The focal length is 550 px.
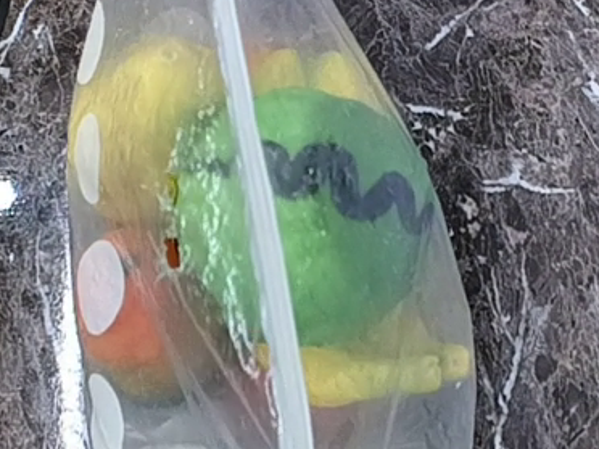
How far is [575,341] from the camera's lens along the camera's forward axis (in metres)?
0.312

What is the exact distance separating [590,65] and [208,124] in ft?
1.221

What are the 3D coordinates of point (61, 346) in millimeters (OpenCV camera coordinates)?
(-139, 70, 296)

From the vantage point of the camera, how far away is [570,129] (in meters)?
0.364

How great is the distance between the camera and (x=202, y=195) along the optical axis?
0.134m

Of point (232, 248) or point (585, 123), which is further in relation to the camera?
point (585, 123)

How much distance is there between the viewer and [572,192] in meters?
0.347

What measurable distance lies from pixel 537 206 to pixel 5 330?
345 mm

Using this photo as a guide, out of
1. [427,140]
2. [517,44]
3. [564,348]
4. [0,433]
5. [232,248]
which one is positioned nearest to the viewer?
[232,248]

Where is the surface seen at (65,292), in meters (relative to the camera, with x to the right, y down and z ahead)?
(-0.140, 0.039, 0.307)

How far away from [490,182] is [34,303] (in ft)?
0.969

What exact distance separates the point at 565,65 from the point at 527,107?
0.062m

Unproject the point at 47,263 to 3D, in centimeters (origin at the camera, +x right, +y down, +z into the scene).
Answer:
(-15.3, 2.2, 31.2)

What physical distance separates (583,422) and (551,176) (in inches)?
6.48

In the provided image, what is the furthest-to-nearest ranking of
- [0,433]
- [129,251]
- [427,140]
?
[427,140], [0,433], [129,251]

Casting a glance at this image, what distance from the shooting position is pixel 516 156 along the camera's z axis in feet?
1.157

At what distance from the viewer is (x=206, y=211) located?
13.3cm

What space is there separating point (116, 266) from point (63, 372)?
0.177m

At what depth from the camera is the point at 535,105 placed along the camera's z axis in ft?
1.208

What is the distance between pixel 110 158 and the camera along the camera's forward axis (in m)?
0.160

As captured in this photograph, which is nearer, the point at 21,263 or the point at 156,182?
the point at 156,182

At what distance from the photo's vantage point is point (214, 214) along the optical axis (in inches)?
5.16
